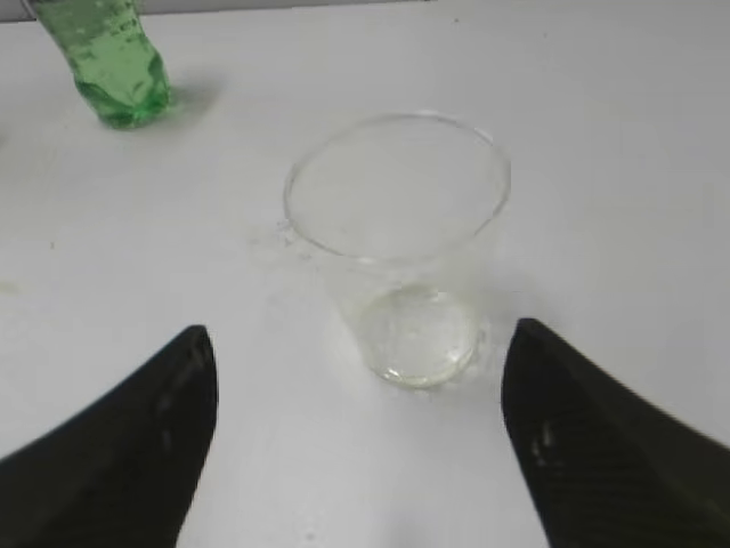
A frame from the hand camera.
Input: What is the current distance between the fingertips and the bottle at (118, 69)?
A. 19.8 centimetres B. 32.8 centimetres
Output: B.
